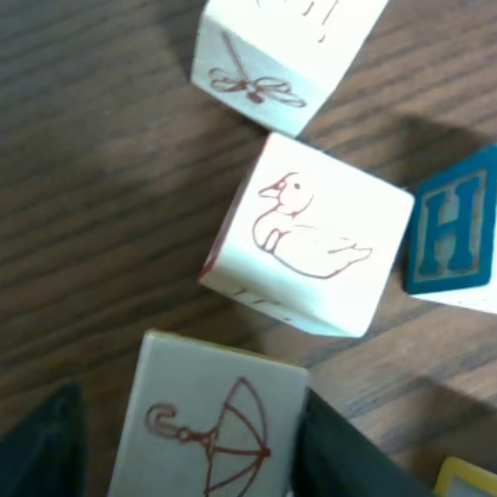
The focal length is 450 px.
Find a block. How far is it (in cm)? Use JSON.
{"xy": [305, 249], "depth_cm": 8.4}
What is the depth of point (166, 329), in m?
0.109
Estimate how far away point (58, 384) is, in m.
0.105
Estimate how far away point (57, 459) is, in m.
0.077
